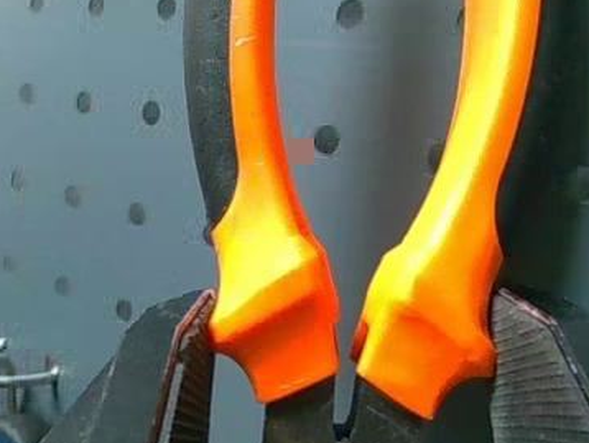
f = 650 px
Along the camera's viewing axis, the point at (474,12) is 91 mm out.
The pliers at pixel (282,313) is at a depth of 86 mm.
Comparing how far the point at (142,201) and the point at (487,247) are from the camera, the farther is the point at (142,201).
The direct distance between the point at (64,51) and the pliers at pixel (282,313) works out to 135 mm.
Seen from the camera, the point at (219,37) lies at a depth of 90 mm.
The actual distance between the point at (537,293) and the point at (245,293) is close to 39 mm.
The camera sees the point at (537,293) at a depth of 87 mm.
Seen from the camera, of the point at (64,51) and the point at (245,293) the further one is the point at (64,51).
